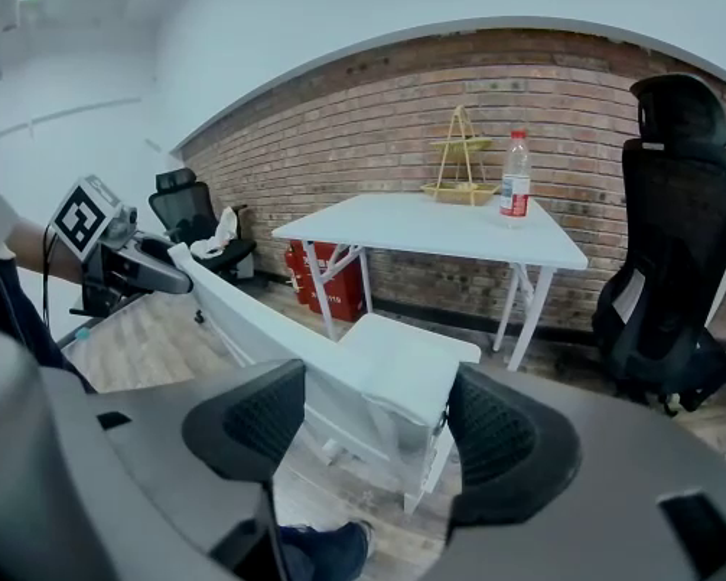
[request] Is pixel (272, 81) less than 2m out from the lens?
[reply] Yes
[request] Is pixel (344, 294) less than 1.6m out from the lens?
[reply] Yes
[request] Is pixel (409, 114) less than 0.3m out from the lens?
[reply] No
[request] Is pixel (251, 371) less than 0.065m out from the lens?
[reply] No
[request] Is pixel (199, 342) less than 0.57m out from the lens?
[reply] No
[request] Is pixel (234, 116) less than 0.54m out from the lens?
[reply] No
